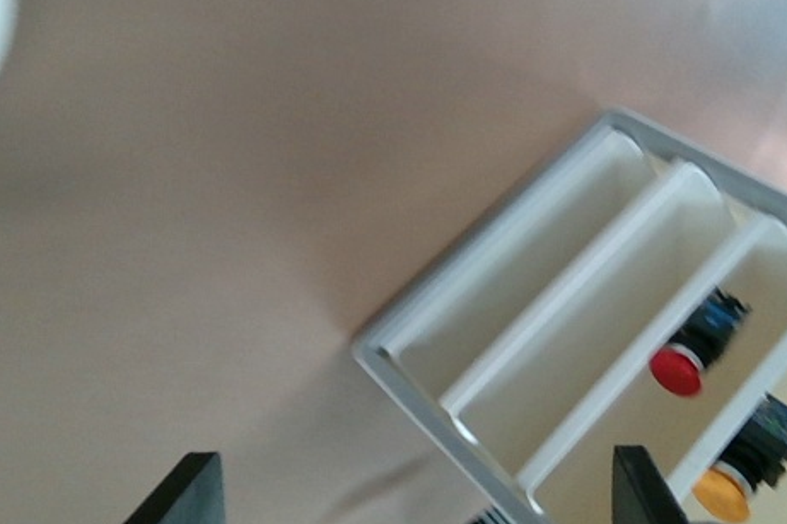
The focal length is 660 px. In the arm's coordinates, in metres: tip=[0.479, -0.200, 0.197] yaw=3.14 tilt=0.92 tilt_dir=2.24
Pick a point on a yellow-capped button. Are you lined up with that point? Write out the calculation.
Yellow-capped button: pixel (726, 492)
Spot straight below the gripper: (123, 108)
Gap right in the image ≈ 0.196 m
Gap up in the image ≈ -0.258 m
Image right, in the arm's axes = (cos(yaw), sin(yaw)) = (cos(3.14), sin(3.14)) = (-1.000, 0.002)
Image up, in the arm's axes = (-sin(yaw), cos(yaw)) = (-0.002, -1.000)
Move = gap right * image right + gap up * image up = 0.196 * (-1.000, 0.002) + (-0.258) * (-0.002, -1.000) = (-0.195, 0.258) m
Goal = tip + move = (0.479, -0.200) + (-0.195, 0.258) = (0.284, 0.058) m
Length of the move = sqrt((-0.195)^2 + 0.258^2) = 0.323 m
Lined up (within 0.02 m)? 0.323 >= 0.02, so no
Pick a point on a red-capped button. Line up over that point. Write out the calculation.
Red-capped button: pixel (680, 369)
Spot straight below the gripper: (123, 108)
Gap right in the image ≈ 0.221 m
Gap up in the image ≈ -0.217 m
Image right, in the arm's axes = (cos(yaw), sin(yaw)) = (cos(3.14), sin(3.14)) = (-1.000, 0.002)
Image up, in the arm's axes = (-sin(yaw), cos(yaw)) = (-0.002, -1.000)
Move = gap right * image right + gap up * image up = 0.221 * (-1.000, 0.002) + (-0.217) * (-0.002, -1.000) = (-0.221, 0.217) m
Goal = tip + move = (0.479, -0.200) + (-0.221, 0.217) = (0.258, 0.017) m
Length of the move = sqrt((-0.221)^2 + 0.217^2) = 0.310 m
Already lined up (within 0.02 m)? 0.310 >= 0.02, so no
